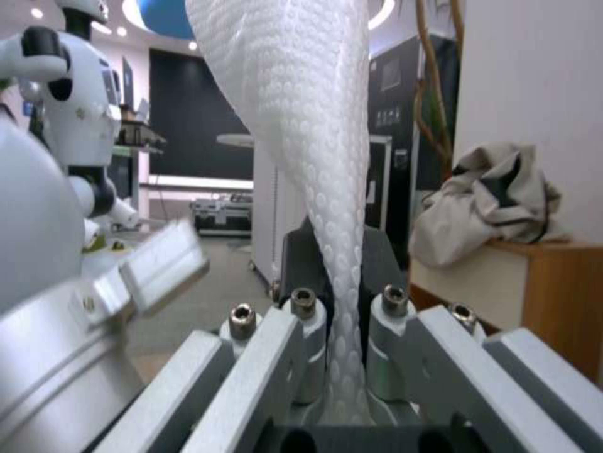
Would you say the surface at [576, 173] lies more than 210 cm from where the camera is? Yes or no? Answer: No.
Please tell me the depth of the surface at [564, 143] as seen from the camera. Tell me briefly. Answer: Depth: 106.9 cm.
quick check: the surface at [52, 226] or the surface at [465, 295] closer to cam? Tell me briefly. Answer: The surface at [52, 226] is nearer.
